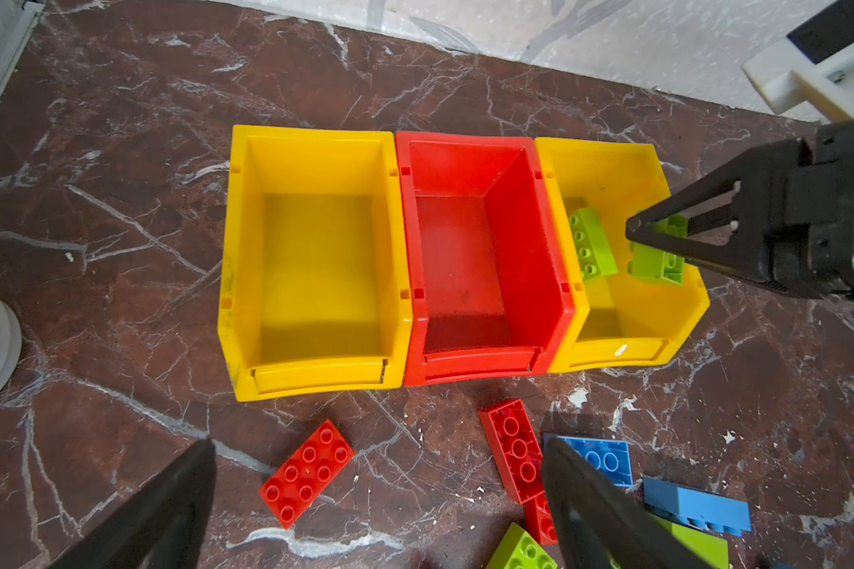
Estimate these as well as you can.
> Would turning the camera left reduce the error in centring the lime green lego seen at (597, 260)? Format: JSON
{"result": "no"}
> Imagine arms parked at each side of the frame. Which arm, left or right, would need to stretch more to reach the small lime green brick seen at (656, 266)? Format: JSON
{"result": "left"}
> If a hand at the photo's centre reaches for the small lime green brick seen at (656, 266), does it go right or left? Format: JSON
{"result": "right"}
